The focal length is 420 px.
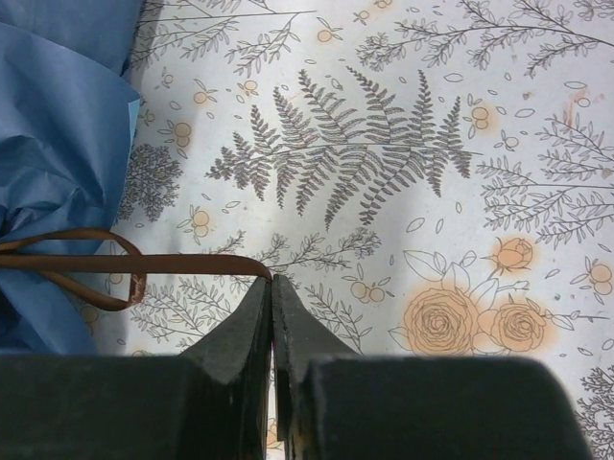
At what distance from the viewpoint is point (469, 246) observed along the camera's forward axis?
0.790 feet

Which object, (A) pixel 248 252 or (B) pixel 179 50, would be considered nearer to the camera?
(A) pixel 248 252

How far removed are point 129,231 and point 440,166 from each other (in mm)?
194

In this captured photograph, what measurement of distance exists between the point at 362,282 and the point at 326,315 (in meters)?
0.028

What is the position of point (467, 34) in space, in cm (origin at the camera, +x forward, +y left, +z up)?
(25.7, -9.6, 11.7)

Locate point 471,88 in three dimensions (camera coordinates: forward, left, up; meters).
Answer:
(0.253, -0.096, 0.083)

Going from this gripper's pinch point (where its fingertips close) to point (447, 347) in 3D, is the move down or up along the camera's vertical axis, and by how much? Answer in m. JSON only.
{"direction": "down", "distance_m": 0.045}

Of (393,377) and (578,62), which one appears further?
(578,62)

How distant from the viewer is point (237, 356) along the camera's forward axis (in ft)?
0.251

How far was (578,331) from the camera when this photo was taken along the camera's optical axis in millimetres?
231

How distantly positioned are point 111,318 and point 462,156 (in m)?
0.234

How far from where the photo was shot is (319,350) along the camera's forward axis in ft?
0.267

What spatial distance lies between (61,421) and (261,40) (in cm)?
27.4

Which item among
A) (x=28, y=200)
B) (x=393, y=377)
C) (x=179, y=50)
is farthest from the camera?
(x=179, y=50)

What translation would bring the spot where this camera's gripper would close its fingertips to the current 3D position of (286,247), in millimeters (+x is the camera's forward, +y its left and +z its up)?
(100, 0, 9)

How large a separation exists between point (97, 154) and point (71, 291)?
7.9cm

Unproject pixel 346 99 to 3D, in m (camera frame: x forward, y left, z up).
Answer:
(0.257, -0.024, 0.080)

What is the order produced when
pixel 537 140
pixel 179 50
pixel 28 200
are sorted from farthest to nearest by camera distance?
pixel 179 50, pixel 537 140, pixel 28 200

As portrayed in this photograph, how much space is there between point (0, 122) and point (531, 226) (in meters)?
0.272

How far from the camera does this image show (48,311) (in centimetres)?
20.2

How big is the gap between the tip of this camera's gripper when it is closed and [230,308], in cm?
10.6

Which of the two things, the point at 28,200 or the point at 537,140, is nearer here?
the point at 28,200

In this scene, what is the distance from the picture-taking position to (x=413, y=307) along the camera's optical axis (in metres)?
0.239

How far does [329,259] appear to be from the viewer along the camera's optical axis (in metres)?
0.245

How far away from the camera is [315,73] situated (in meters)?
0.261

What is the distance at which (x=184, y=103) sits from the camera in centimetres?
26.5

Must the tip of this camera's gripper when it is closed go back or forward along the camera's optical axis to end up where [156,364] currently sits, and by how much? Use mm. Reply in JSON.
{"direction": "back", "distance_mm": 116}
